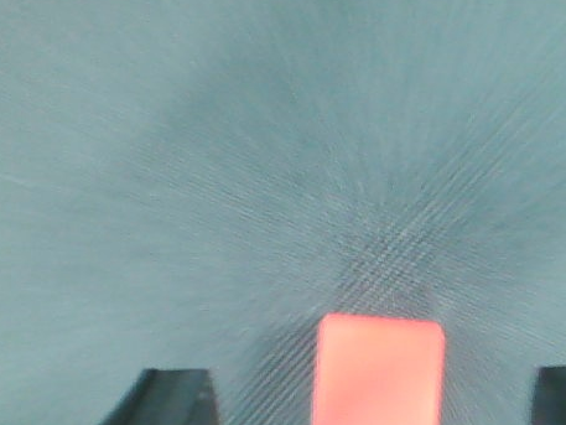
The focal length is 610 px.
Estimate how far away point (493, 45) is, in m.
0.226
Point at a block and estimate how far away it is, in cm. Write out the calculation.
Location: (379, 387)
Endpoints: (314, 381), (442, 392)
Apparent span = √((442 − 314)² + (392 − 381)²) = 128 px
True span ≈ 3.9 cm
Distance = focal length × true span ÷ apparent span = 610 × 3.9 ÷ 128 = 18.6 cm
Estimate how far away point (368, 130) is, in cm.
22.3
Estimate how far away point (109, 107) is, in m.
0.223
